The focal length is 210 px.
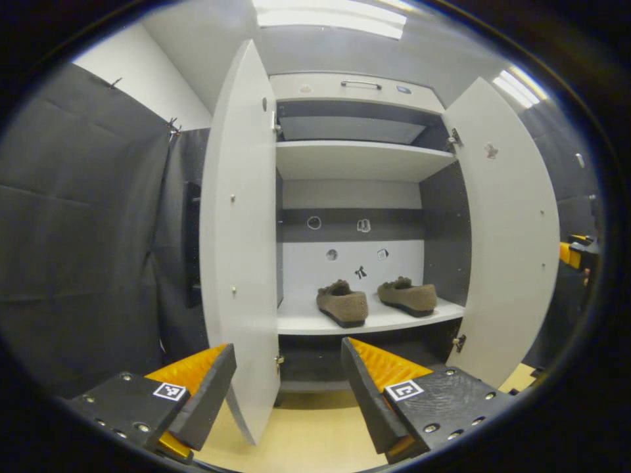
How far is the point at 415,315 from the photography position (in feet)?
1.451

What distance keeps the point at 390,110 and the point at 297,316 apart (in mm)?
727

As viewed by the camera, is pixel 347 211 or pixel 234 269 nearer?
pixel 234 269

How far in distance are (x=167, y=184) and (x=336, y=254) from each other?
3.162ft

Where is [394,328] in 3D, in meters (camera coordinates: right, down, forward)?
(0.191, 0.235, 0.420)

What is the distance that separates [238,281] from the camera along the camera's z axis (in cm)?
20.8

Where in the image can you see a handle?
(360,84)

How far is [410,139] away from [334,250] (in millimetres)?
569

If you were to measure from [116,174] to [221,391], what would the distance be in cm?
105.1

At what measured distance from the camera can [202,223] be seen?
0.509ft

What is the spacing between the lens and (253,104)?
0.829 ft

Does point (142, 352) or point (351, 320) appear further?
point (142, 352)

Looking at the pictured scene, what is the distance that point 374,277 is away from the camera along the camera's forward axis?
28.71 inches

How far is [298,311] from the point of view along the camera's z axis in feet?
1.884

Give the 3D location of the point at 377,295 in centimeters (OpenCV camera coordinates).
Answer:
(22.2, 23.2, 68.6)

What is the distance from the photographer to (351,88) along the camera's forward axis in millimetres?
454

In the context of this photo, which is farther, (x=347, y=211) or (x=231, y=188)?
(x=347, y=211)

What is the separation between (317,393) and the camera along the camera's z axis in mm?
439
